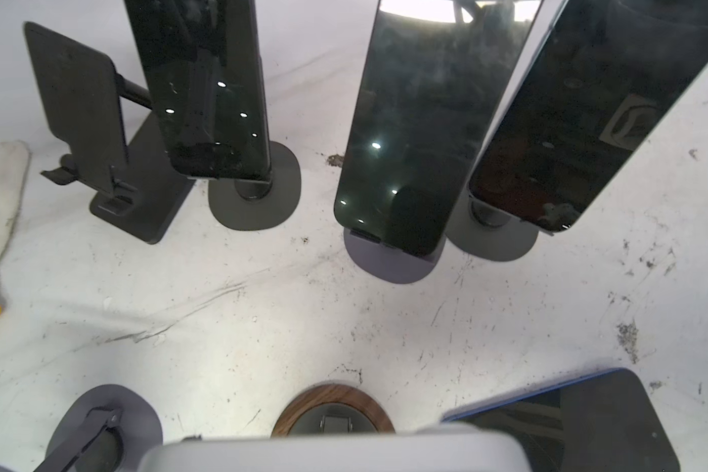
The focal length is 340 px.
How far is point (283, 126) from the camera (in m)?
0.317
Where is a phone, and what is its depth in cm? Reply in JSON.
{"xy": [645, 22], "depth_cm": 16.0}
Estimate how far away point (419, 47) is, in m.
0.169
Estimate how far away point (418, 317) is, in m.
0.267
